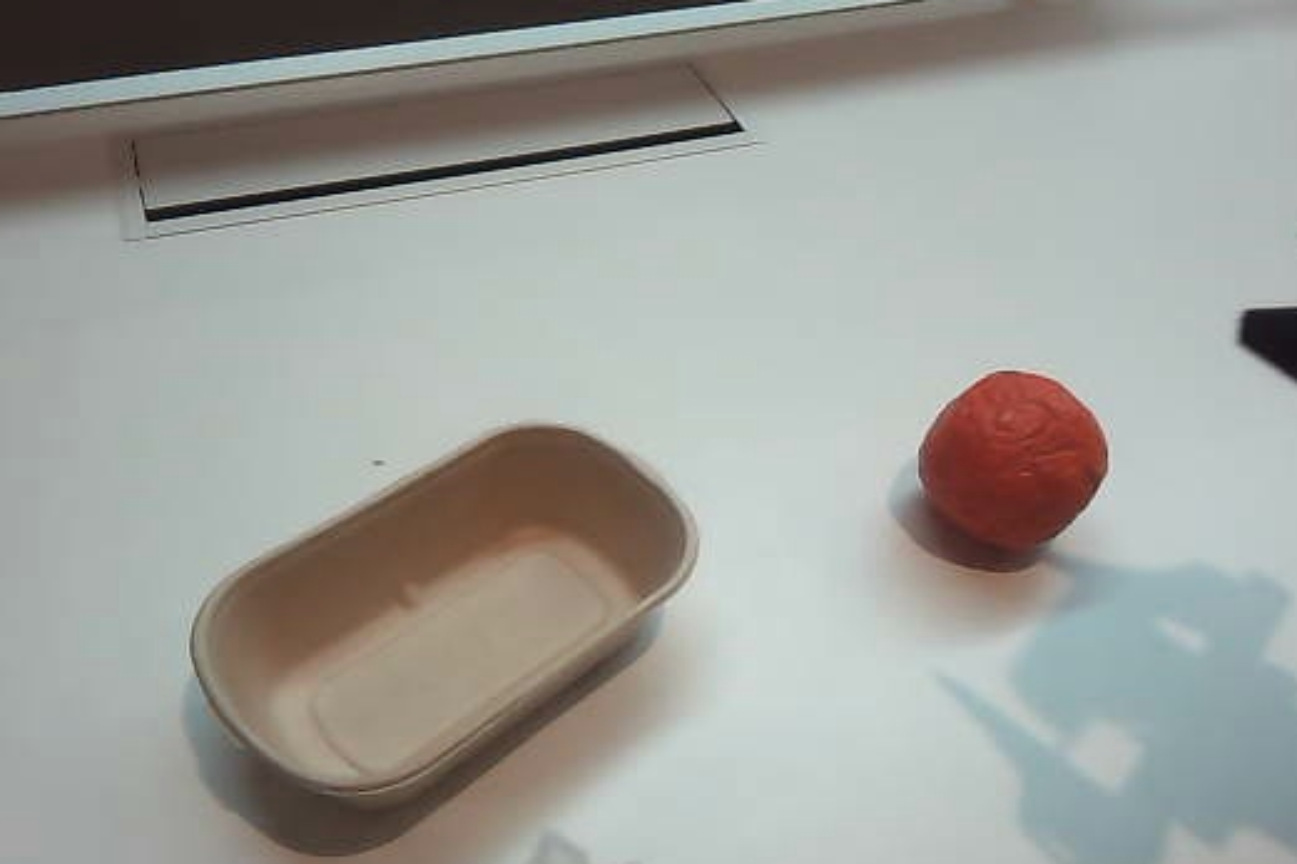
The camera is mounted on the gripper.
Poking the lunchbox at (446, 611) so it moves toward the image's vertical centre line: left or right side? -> left
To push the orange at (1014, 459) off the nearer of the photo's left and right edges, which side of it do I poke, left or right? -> left
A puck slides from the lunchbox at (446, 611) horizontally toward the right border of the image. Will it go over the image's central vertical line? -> yes
